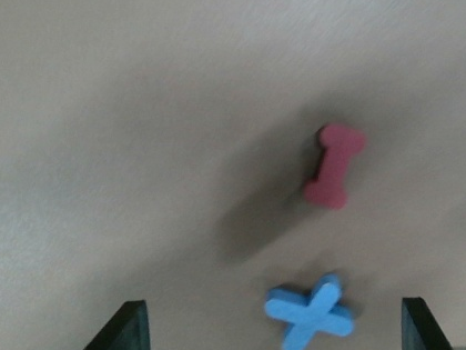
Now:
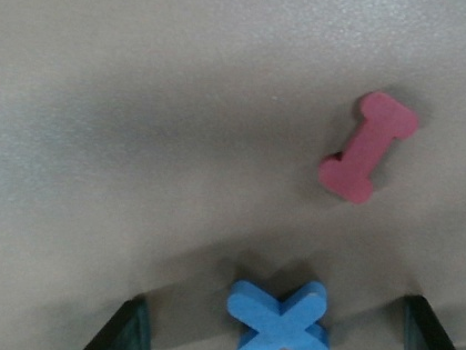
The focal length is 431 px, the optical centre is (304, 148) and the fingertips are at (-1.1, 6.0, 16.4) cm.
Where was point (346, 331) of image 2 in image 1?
[360, 304]
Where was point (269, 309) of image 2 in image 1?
[297, 305]
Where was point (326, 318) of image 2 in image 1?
[342, 298]
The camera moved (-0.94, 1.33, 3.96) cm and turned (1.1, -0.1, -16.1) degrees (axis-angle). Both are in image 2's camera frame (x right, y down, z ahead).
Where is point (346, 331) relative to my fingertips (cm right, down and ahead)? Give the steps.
Same point in image 1: (360, 304)
Lens distortion: small
With the camera's turn undone = (360, 304) rotated by (-1.1, 0.1, 16.1) degrees = (314, 323)
Shift in x = 314 - 346 = -32 px
Pixels from centre = 314 - 304 = 10 px
Depth = (focal length · move right - pixels from centre · move ahead) / shift = (431 · (-0.94) - 10 · 3.96) / (-32) = (-405.14 - 39.6) / (-32) = -444.74 / (-32) = 13.9 cm
Right of the camera = (x - centre x) · depth / focal length = (346 - 304) · 13.9 / 431 = 1.4 cm
Down from the camera = (y - centre y) · depth / focal length = (331 - 148) · 13.9 / 431 = 5.9 cm
From the fingertips = (right, down, depth) - fingertips = (1.4, 5.9, 13.9) - (-1.1, 6.0, 16.4) = (2.5, -0.1, -2.5) cm
Between the fingers? maybe
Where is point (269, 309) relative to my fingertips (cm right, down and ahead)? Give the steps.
Same point in image 1: (297, 305)
Lens distortion: small
With the camera's turn undone = (297, 305) rotated by (-1.1, 0.1, 16.1) degrees = (253, 306)
Shift in x = 253 - 269 = -16 px
Pixels from centre = 253 - 304 = -51 px
Depth = (focal length · move right - pixels from centre · move ahead) / shift = (431 · (-0.94) - (-51) · 3.96) / (-16) = (-405.14 - (-201.96)) / (-16) = -203.18 / (-16) = 12.7 cm
Right of the camera = (x - centre x) · depth / focal length = (269 - 304) · 12.7 / 431 = -1.0 cm
Down from the camera = (y - centre y) · depth / focal length = (309 - 148) · 12.7 / 431 = 4.7 cm
From the fingertips = (right, down, depth) - fingertips = (-1.0, 4.7, 12.7) - (-1.1, 6.0, 16.4) = (0.1, -1.3, -3.7) cm
Between the fingers? maybe
